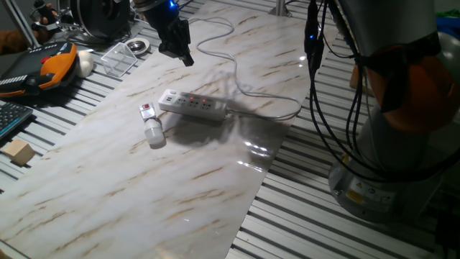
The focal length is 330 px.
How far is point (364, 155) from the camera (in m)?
0.684
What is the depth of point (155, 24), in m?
0.744
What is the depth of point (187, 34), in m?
0.830
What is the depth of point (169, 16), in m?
0.738
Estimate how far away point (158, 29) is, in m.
0.752
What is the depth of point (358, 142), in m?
0.700
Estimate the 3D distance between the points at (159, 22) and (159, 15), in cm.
1.6
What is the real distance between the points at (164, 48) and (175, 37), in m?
0.042
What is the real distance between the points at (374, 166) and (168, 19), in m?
0.543
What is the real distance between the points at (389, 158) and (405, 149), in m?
0.034
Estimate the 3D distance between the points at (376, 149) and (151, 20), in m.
0.557
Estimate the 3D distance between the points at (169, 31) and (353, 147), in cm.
48.9
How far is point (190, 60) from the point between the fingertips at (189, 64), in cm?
1.0
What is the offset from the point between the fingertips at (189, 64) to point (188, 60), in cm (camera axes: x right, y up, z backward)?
0.1, 0.6, 2.2
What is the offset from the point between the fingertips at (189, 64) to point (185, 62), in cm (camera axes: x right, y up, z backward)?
-0.8, 0.1, 2.3
